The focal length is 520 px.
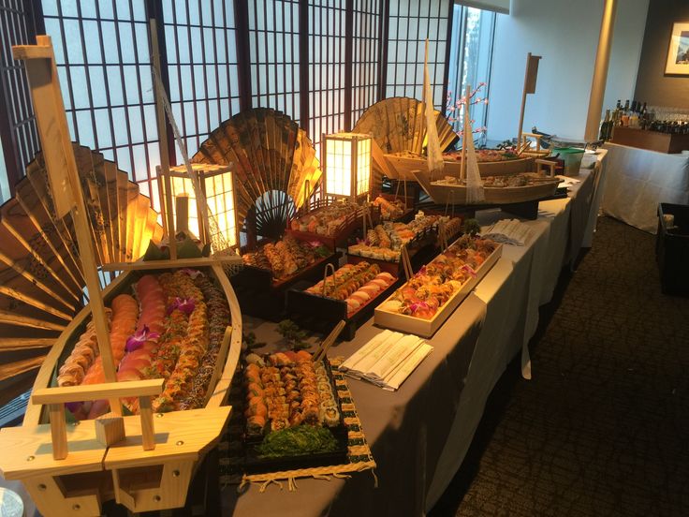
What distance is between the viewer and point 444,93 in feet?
22.1

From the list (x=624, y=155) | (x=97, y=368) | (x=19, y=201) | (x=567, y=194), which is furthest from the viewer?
(x=624, y=155)

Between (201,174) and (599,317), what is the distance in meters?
3.54

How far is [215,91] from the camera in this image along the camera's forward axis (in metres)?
3.85

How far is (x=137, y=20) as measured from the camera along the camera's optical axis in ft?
10.4

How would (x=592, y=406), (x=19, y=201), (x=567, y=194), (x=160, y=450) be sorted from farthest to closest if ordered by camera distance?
(x=567, y=194) → (x=592, y=406) → (x=19, y=201) → (x=160, y=450)

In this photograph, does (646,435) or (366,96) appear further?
(366,96)

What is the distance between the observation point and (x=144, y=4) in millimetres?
3117

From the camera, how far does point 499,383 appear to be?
3.43 m

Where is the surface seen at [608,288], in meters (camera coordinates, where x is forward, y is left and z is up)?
(4.95, -2.54, -0.28)

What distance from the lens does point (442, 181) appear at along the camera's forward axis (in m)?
3.62

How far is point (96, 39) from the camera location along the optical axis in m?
2.99

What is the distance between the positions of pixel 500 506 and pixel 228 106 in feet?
10.7

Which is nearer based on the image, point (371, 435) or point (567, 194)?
point (371, 435)

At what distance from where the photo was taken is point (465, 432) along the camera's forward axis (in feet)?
8.45

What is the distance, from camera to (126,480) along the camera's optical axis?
3.40 ft

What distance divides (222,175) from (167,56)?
1.35 m

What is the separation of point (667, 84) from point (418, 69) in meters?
4.08

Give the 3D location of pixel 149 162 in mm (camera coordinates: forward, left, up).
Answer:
(3461, 1309, 643)

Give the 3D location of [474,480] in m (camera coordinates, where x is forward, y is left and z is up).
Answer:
(2.59, -0.65, -1.11)

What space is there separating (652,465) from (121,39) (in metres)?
3.85

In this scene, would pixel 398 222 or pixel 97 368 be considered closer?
pixel 97 368

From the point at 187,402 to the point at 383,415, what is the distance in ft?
2.14
